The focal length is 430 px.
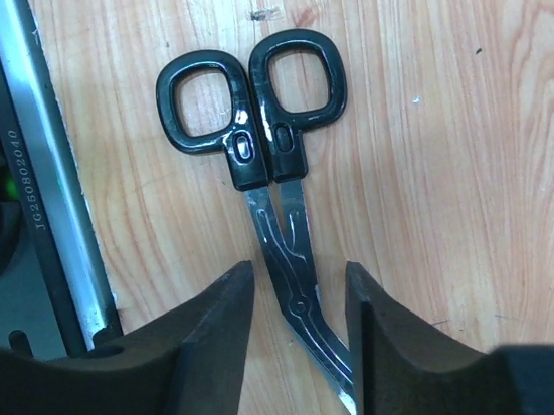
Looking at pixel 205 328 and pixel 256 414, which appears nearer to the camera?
pixel 205 328

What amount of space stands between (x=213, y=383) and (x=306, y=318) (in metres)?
0.06

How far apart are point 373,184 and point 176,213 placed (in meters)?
0.07

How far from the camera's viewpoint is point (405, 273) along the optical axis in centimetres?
15.1

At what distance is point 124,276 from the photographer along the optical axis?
0.16 m

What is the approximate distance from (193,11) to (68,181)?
0.234 feet

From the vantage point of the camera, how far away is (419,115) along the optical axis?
0.14 m

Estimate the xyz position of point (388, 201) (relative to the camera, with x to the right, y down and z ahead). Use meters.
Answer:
(0.039, -0.002, 0.149)

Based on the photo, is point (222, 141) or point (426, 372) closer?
point (426, 372)

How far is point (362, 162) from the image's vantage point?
0.15 meters

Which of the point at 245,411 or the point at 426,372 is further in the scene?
the point at 245,411

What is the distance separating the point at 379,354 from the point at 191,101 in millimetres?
109

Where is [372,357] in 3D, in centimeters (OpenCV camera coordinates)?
(1.8, 2.8, 7.9)

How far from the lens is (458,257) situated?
0.489 ft

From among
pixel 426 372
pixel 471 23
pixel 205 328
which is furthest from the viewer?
pixel 471 23

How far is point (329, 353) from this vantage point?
0.503ft

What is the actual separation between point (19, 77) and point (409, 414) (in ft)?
0.52

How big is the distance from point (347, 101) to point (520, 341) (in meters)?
0.11

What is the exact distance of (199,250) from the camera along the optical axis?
0.509 ft

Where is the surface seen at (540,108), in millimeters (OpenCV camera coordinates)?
(91, -35, 142)

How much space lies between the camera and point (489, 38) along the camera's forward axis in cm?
14.1

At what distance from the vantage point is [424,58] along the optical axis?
14.4 centimetres

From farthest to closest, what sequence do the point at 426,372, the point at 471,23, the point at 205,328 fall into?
1. the point at 471,23
2. the point at 205,328
3. the point at 426,372
